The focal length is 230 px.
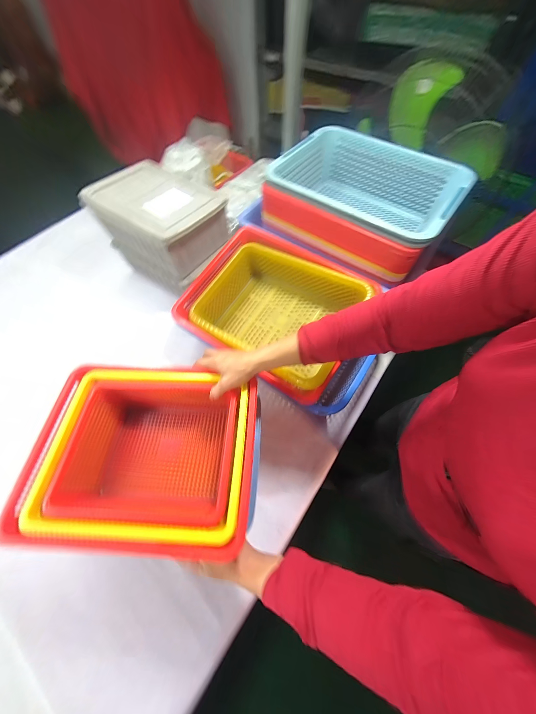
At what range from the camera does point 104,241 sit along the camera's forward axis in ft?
2.50

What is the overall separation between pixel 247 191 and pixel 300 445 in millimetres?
753

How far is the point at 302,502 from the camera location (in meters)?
0.48

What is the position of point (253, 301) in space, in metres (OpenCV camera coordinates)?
(-0.039, -0.153, 0.641)

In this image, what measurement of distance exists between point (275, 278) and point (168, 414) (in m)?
0.43

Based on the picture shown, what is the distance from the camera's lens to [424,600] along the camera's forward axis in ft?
0.75

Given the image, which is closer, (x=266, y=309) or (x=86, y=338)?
(x=266, y=309)

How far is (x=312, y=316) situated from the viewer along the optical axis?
0.57 meters

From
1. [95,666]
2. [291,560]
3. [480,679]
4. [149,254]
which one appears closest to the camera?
[480,679]

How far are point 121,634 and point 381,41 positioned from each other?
2819 mm

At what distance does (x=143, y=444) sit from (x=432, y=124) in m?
0.99

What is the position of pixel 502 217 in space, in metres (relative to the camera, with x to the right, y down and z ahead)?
(1.208, -0.717, 1.205)

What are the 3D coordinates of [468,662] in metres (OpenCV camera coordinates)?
(0.147, 0.224, 0.171)

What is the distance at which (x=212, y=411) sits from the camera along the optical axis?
482 millimetres

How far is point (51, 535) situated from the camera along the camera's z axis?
31.5cm

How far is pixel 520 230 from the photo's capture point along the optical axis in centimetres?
18.9

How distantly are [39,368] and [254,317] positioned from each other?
743 mm

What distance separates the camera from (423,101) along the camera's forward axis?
555 millimetres

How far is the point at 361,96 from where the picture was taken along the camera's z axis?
180.6 cm

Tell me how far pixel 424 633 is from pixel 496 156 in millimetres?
875

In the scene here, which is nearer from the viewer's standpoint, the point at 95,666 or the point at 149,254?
the point at 95,666

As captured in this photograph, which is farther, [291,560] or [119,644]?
[119,644]

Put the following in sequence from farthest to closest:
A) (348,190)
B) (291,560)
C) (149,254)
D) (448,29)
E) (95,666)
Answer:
(448,29)
(348,190)
(149,254)
(95,666)
(291,560)
